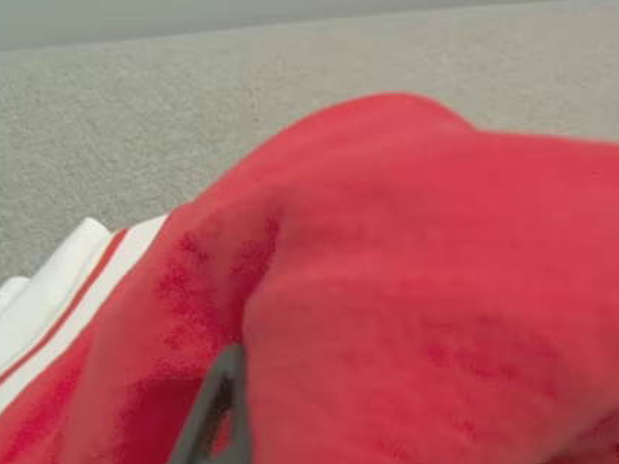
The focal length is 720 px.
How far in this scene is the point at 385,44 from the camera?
1.376 ft

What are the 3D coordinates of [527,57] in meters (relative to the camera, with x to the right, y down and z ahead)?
(0.126, -0.100, 0.438)

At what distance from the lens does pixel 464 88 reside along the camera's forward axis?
1.267 ft

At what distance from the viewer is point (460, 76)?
0.40m

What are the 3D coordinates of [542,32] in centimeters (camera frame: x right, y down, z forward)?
(14.5, -12.4, 47.4)

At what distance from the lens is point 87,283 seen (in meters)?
0.17

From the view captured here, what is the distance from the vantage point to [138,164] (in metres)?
0.28

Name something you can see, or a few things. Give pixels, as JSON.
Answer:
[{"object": "striped garment", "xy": [466, 318]}]

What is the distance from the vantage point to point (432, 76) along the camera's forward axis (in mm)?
392

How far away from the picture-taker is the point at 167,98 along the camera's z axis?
0.33 metres

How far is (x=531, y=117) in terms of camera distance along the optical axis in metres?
0.37
